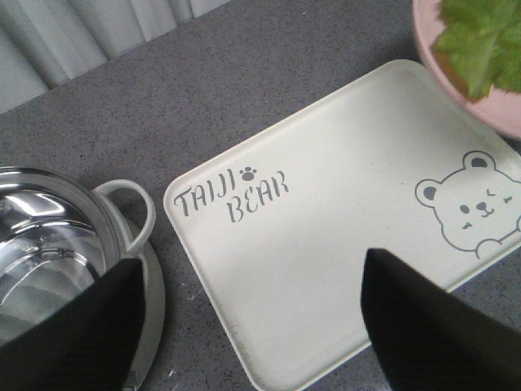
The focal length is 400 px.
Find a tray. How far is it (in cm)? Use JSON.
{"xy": [383, 164], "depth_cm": 48.1}
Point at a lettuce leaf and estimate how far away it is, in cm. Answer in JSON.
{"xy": [480, 41], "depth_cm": 34.4}
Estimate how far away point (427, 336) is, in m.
0.083
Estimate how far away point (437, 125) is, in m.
0.496
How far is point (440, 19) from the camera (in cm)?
36.8
